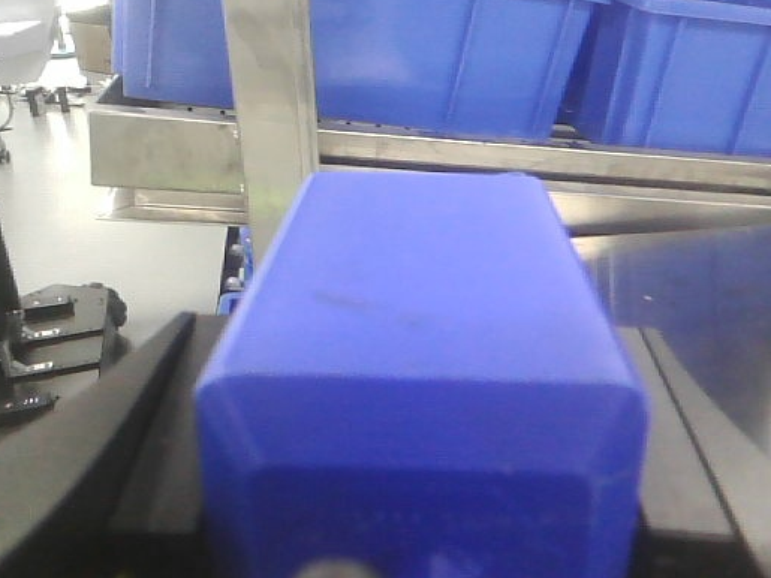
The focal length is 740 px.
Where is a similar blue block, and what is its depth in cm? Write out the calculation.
Pixel: (412, 379)
Edges: (198, 387), (641, 387)
Apparent size = 641 − 198 = 443 px
Physical size ≈ 4.0 cm
Depth = focal length × physical size ÷ apparent size = 740 × 4.0 ÷ 443 = 6.7 cm
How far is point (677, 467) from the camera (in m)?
0.080
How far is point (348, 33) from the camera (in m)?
0.677
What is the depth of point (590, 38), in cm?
75.2
